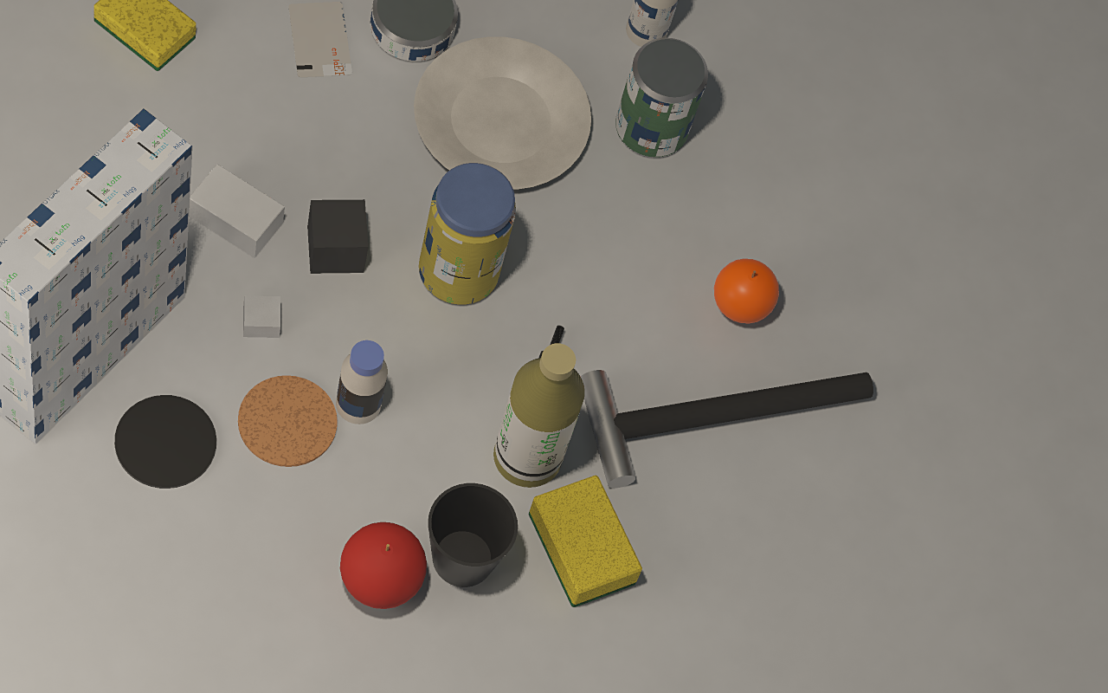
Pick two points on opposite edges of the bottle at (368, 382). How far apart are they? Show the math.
Real size: about 4.1 cm
Edges: (340, 377), (384, 386)
Size in the image = sqrt((384 - 340)^2 + (386 - 377)^2) = 45 px
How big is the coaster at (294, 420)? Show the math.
Real size: about 9.1 cm
Edges: (238, 420), (337, 420)
Size in the image = 337 - 238 = 99 px
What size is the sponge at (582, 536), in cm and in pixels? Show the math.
Real size: about 10.7 cm
Edges: (560, 487), (609, 593)
Size in the image = sqrt((609 - 560)^2 + (593 - 487)^2) = 117 px
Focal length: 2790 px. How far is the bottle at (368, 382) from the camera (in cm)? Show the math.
Depth = focal length * real size / size in the image = 2790 * 4.1 / 45 = 254.2 cm
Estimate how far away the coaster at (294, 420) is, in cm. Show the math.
Depth = focal length * real size / size in the image = 2790 * 9.1 / 99 = 256.5 cm
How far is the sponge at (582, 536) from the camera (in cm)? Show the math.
Depth = focal length * real size / size in the image = 2790 * 10.7 / 117 = 255.2 cm
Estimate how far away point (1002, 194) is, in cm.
280.3
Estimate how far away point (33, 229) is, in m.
2.318
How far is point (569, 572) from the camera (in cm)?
251.0
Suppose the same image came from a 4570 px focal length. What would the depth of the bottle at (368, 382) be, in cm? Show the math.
Depth = focal length * real size / size in the image = 4570 * 4.1 / 45 = 416.4 cm
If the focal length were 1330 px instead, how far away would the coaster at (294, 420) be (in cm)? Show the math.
Depth = focal length * real size / size in the image = 1330 * 9.1 / 99 = 122.3 cm
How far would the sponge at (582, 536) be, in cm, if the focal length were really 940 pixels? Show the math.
Depth = focal length * real size / size in the image = 940 * 10.7 / 117 = 86.0 cm
